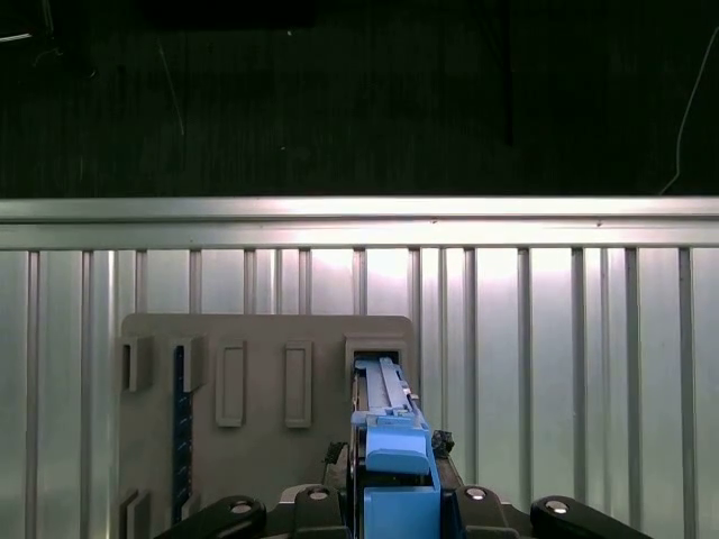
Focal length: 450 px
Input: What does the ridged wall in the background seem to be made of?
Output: Corrugated sheet metal
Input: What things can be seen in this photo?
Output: There is a ridged silvery wall with a rail along its top, a grey panel with raised slots, a bright blue part, a dark blue strip and black gripper parts.
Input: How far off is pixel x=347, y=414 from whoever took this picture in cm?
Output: 31.0 centimetres
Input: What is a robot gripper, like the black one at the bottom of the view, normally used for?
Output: It is used to grasp, hold and move objects.
